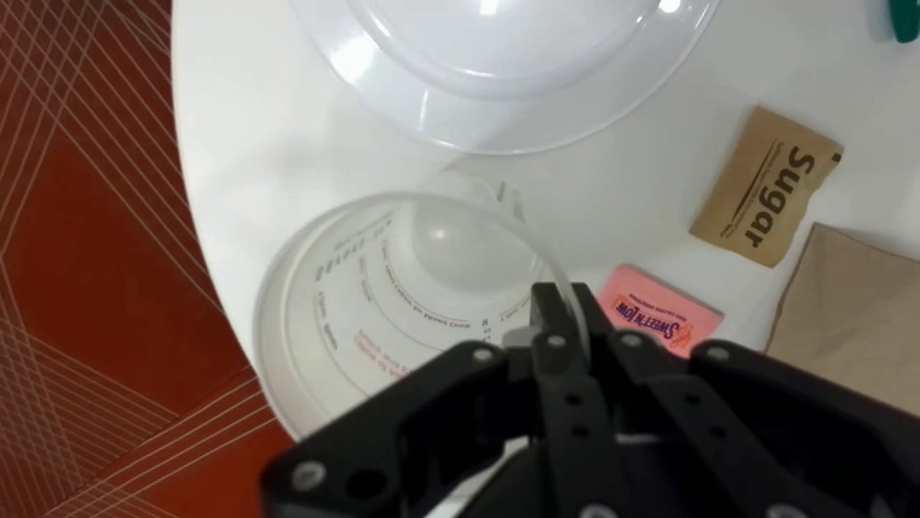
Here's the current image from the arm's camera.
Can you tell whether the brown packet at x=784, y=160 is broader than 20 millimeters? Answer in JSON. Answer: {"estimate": true}
